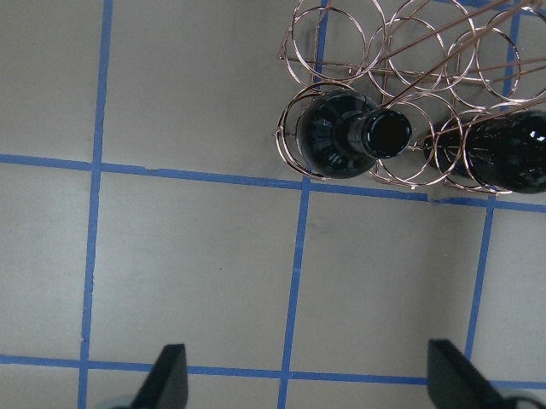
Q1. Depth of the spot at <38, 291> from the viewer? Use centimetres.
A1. That's 46.3 centimetres.

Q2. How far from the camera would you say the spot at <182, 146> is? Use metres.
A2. It's roughly 0.461 metres from the lens.

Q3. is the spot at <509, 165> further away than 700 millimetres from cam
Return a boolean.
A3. false

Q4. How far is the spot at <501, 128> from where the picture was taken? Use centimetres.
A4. I'd say 34.1 centimetres.

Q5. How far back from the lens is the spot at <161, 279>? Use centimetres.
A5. Looks like 47.4 centimetres.

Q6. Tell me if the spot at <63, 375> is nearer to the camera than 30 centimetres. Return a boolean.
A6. false

